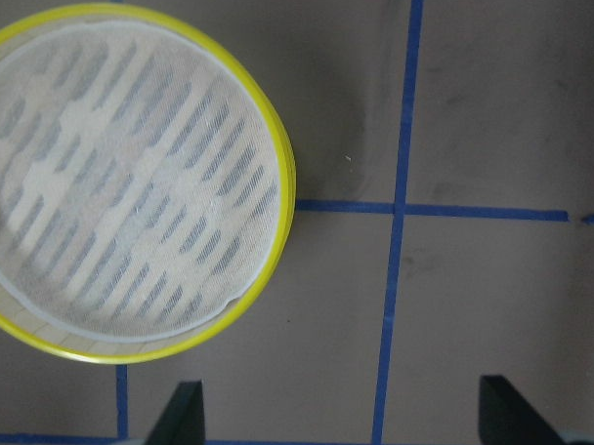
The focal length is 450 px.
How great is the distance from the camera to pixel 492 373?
16.73 inches

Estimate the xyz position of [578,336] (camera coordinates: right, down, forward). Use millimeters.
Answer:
(265, 107, 418)

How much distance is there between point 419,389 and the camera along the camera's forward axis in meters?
0.428

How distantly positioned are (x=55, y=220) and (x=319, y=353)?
0.249m

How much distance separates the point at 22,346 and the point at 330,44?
15.07 inches

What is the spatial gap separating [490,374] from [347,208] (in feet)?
0.698

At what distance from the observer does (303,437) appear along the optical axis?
0.437 metres

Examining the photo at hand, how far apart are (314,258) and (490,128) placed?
7.42 inches

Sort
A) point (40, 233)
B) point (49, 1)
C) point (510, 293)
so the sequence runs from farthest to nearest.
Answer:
1. point (510, 293)
2. point (49, 1)
3. point (40, 233)

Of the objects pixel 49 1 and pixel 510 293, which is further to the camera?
pixel 510 293

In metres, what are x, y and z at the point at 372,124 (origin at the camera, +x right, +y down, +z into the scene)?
(0.064, -0.083, 0.379)

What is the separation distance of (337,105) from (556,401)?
35.3 centimetres

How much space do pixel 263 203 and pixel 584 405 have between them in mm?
382

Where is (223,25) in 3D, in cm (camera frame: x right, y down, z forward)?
(-5.9, -15.8, 36.2)

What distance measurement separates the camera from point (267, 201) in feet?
0.993

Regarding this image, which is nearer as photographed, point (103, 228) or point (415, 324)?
point (103, 228)

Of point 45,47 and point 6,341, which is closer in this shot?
point 45,47

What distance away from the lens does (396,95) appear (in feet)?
1.227

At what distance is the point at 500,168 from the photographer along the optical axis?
15.22 inches

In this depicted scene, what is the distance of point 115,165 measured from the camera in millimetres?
300

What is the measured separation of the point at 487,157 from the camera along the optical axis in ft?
1.262

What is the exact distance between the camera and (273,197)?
0.302 m

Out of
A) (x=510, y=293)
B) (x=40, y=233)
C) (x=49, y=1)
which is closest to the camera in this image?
(x=40, y=233)
